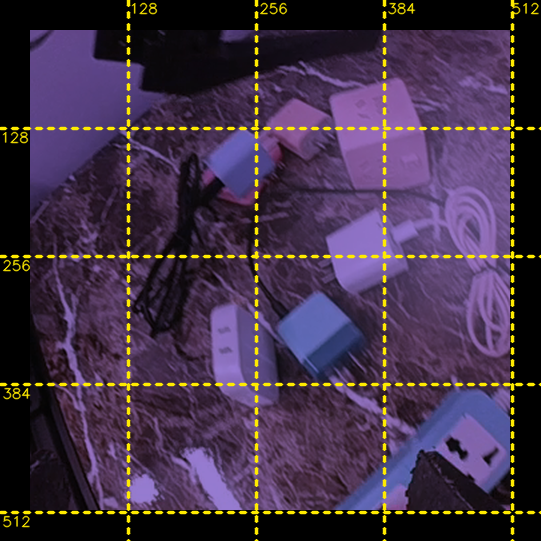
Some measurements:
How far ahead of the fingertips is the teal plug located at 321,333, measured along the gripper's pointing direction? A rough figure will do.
~17 cm
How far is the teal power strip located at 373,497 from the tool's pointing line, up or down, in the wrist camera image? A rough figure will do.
down 11 cm
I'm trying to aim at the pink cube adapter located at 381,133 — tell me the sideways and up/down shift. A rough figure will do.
right 10 cm and up 3 cm
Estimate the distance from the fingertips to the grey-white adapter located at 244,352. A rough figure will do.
~16 cm
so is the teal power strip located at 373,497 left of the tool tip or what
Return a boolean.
false
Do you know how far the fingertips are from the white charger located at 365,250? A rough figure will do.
~22 cm
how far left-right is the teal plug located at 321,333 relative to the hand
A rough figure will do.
right 5 cm
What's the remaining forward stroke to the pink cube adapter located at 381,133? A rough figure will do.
~24 cm
